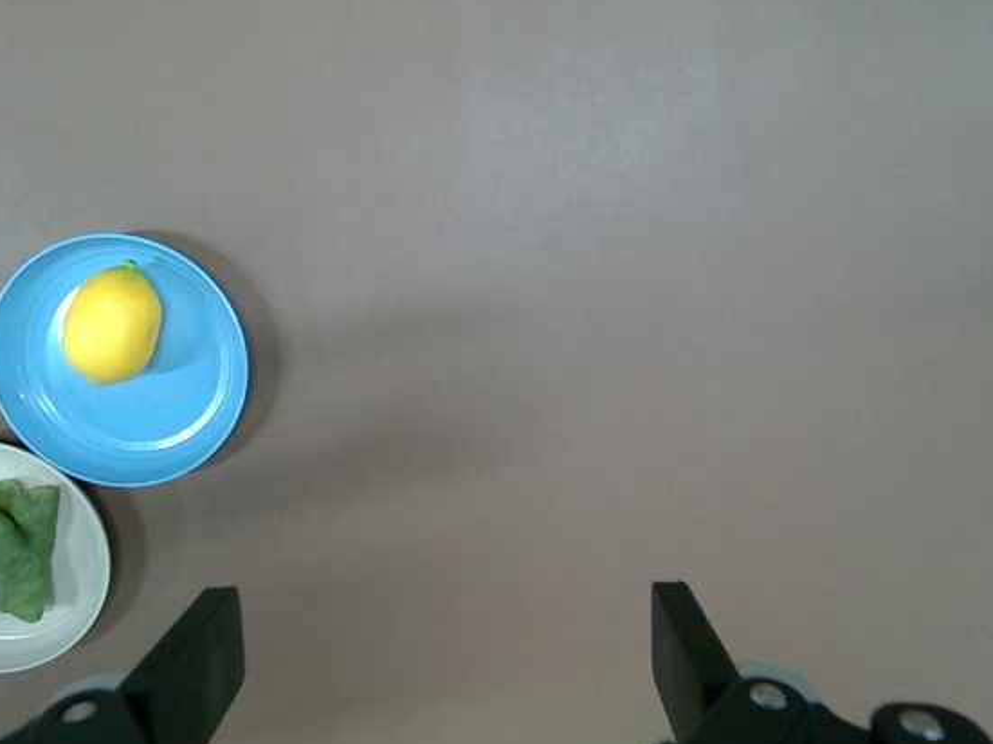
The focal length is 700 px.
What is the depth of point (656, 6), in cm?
52.2
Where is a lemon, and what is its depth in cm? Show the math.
Location: (112, 326)
Opposite edges: (88, 280), (136, 375)
Apparent size = √((136 − 88)² + (375 − 280)²) = 106 px
True size ≈ 7.5 cm
Depth = focal length × true size / apparent size = 700 × 7.5 / 106 = 49.5 cm
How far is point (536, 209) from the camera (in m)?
0.54
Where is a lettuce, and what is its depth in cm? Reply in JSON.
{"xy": [18, 512], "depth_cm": 56.0}
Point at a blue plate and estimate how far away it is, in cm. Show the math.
Location: (139, 431)
Opposite edges: (117, 235), (117, 485)
Apparent size = 485 − 235 = 250 px
True size ≈ 19.7 cm
Depth = focal length × true size / apparent size = 700 × 19.7 / 250 = 55.2 cm
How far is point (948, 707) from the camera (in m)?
0.62
